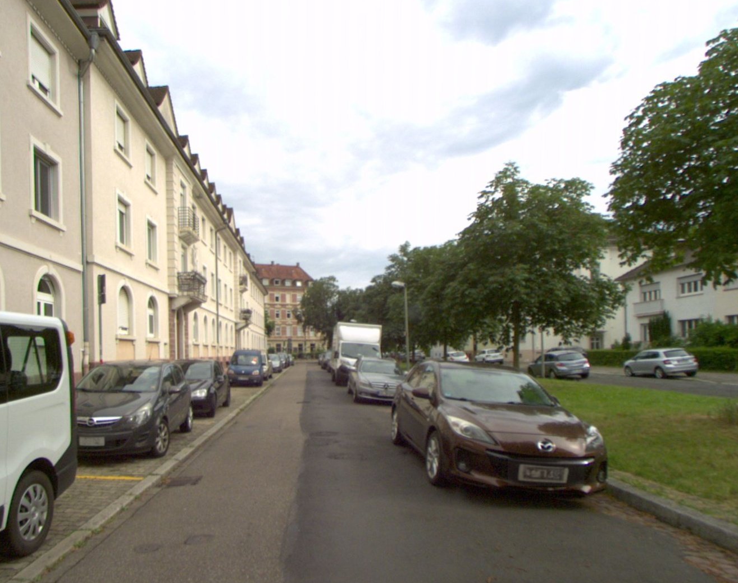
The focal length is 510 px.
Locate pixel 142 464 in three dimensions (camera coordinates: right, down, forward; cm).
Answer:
(-353, 267, 721)

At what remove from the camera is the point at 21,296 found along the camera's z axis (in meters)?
10.4

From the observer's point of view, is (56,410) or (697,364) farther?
(697,364)

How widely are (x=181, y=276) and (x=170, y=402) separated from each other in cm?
1527

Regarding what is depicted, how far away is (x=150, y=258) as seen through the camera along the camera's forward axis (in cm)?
1996

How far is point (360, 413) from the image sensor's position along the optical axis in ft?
35.8

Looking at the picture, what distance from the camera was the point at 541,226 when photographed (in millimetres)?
18238

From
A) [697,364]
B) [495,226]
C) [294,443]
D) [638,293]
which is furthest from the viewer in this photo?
[638,293]

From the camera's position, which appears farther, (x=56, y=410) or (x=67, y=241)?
(x=67, y=241)

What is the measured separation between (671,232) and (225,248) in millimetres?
30733

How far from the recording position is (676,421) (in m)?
8.97

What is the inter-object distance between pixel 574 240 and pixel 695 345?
18192mm

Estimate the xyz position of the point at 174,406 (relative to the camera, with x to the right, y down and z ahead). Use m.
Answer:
(-3.44, 2.01, 8.35)

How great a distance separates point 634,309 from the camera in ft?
147

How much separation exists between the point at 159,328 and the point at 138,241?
384cm

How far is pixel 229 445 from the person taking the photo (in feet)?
29.6

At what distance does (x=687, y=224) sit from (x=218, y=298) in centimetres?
2761

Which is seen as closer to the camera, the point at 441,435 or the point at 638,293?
the point at 441,435

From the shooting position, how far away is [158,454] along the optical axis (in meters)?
7.26

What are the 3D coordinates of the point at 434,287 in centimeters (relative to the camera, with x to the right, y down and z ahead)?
(226, -4, 2002)

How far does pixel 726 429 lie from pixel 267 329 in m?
71.6

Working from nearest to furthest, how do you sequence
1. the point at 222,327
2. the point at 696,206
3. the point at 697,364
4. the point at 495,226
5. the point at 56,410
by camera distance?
the point at 56,410, the point at 696,206, the point at 495,226, the point at 697,364, the point at 222,327

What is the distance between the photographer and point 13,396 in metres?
3.62
